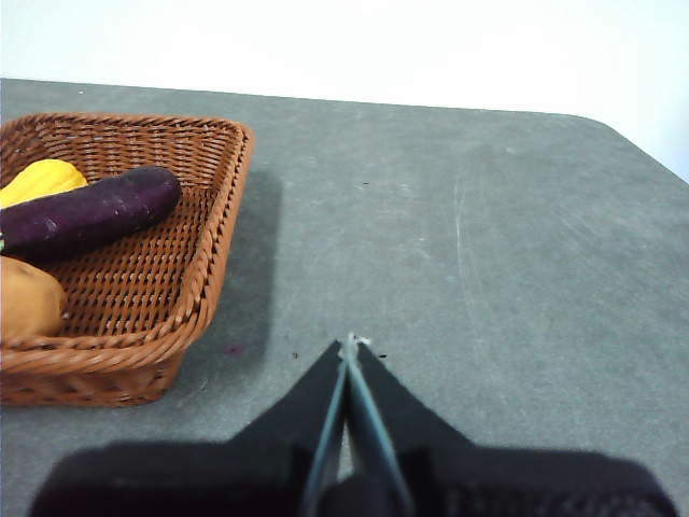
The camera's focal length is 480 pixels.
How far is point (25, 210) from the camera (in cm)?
27.9
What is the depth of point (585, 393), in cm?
28.6
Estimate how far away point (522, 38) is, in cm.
67.6
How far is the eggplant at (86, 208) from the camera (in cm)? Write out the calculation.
Actual size ≈ 3.8 cm
Opposite edges: (80, 188), (98, 246)
Size in pixels = √((98 − 80)² + (246 − 188)²) = 61 px
Distance from the camera = focal length × actual size ÷ size in pixels = 480 × 3.8 ÷ 61 = 29.9 cm
